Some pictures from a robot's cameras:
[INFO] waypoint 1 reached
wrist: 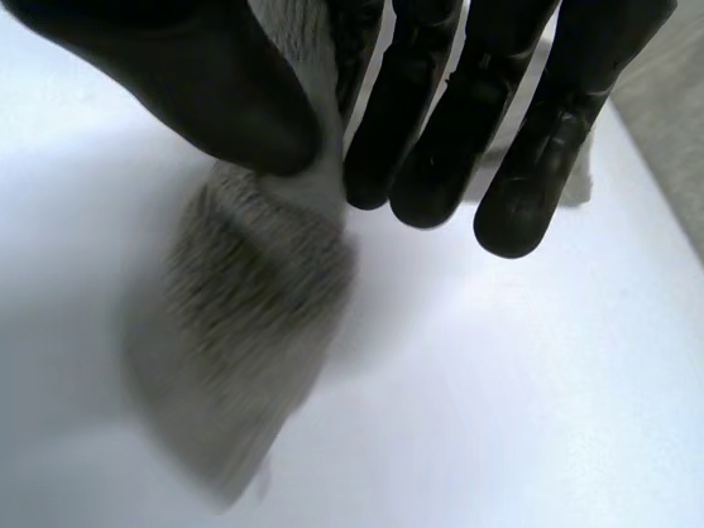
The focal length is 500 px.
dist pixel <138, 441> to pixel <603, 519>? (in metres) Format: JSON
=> {"answer_m": 0.215}
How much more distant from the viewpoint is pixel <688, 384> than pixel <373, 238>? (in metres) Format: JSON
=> {"answer_m": 0.156}
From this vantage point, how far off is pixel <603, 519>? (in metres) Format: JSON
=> {"answer_m": 0.232}
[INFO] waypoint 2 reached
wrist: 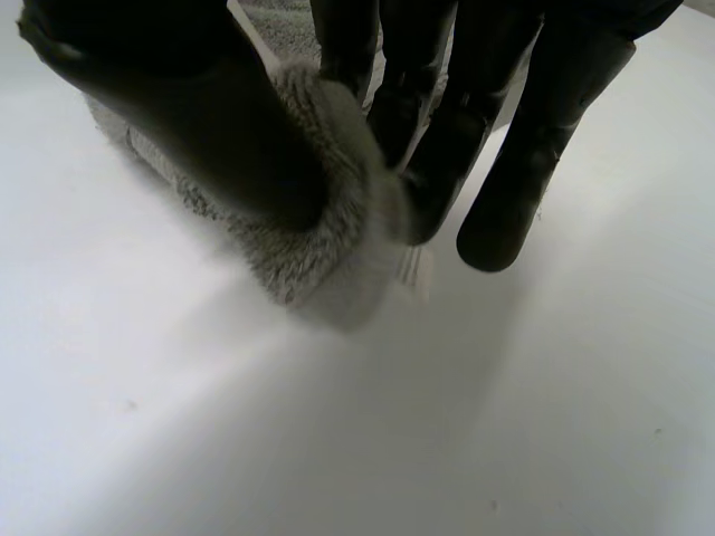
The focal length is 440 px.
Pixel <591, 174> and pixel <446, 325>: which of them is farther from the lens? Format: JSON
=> {"answer": "pixel <591, 174>"}
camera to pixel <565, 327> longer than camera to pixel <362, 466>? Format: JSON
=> {"answer": true}
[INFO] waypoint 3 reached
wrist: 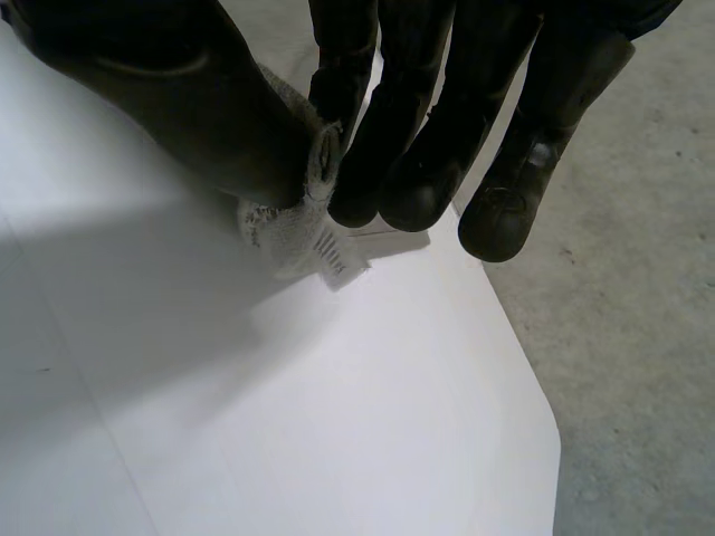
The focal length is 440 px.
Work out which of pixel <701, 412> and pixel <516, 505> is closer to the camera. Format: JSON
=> {"answer": "pixel <516, 505>"}
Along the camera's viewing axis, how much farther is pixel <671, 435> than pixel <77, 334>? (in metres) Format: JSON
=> {"answer_m": 0.401}
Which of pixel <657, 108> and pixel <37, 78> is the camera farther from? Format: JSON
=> {"answer": "pixel <657, 108>"}
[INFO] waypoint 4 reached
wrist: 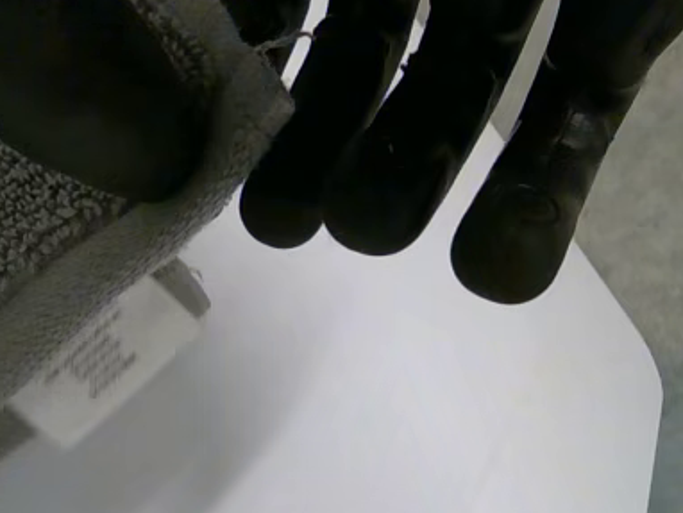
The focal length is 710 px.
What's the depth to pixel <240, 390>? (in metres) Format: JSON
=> {"answer_m": 0.258}
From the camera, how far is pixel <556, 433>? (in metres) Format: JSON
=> {"answer_m": 0.427}
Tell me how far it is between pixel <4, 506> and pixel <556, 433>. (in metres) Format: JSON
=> {"answer_m": 0.336}
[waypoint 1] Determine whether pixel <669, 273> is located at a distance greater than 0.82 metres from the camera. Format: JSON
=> {"answer": false}
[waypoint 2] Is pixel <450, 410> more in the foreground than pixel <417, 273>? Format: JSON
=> {"answer": true}
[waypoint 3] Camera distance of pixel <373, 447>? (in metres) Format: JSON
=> {"answer_m": 0.273}
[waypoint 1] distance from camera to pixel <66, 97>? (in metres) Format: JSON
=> {"answer_m": 0.151}
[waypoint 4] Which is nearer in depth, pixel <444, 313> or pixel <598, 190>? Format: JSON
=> {"answer": "pixel <444, 313>"}
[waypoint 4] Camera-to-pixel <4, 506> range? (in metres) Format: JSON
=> {"answer_m": 0.173}
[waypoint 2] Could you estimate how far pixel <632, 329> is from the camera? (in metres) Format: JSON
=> {"answer_m": 0.163}
